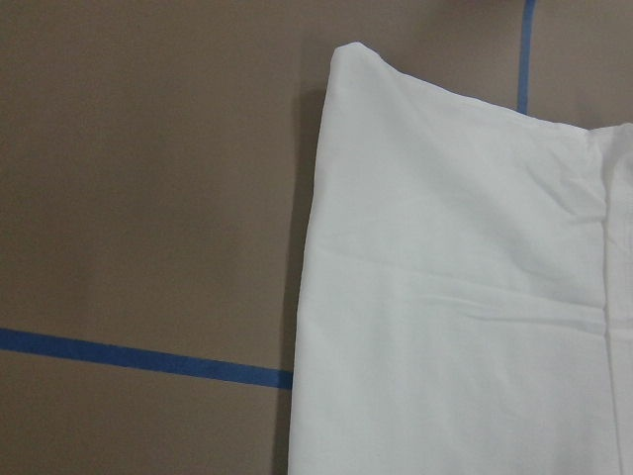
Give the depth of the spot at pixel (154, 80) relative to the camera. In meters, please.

Looks like 0.271 meters.

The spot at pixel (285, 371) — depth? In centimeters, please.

Around 26.5 centimeters.

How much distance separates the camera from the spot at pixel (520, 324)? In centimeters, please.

About 32.5 centimeters from the camera.

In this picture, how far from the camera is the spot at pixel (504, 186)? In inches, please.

Roughly 13.4 inches from the viewpoint.

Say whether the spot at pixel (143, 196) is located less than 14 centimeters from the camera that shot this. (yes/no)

no

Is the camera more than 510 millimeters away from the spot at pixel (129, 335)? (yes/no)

no

